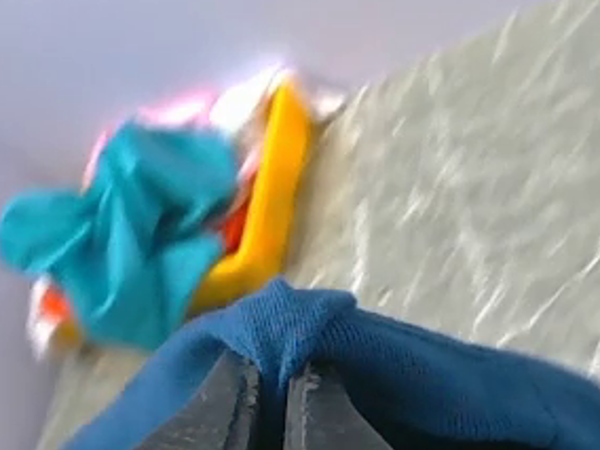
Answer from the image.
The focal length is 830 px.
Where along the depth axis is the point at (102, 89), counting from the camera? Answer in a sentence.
The point at (102, 89) is at a depth of 40.0 in.
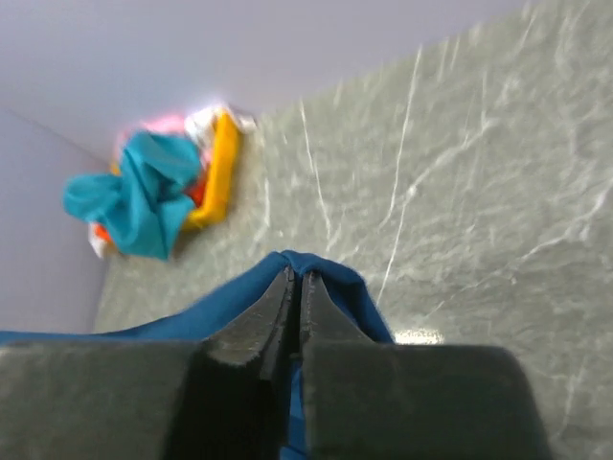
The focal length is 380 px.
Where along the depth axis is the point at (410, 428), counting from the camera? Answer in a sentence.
The point at (410, 428) is at a depth of 1.1 in.
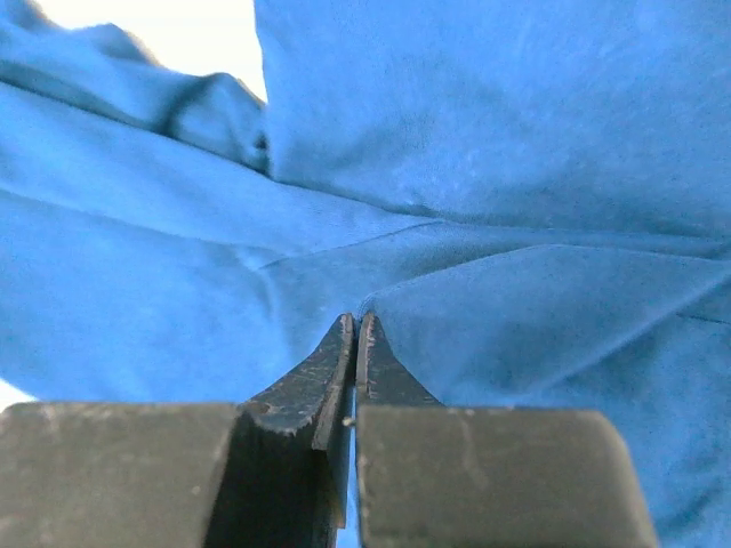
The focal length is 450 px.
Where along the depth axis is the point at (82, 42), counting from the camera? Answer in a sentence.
The point at (82, 42) is at a depth of 7.0 in.
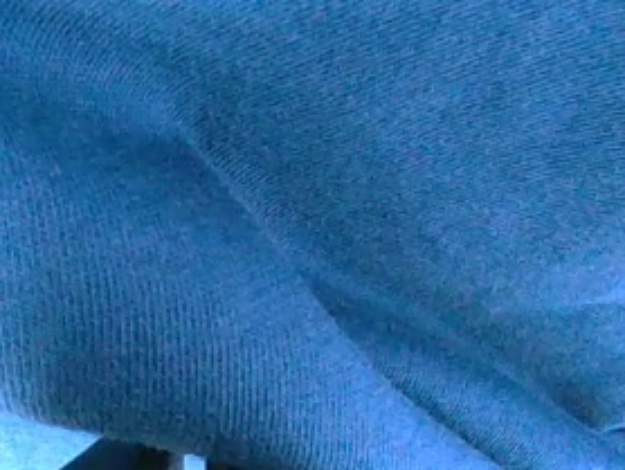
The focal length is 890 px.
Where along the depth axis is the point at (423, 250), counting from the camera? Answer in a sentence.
The point at (423, 250) is at a depth of 4.5 in.
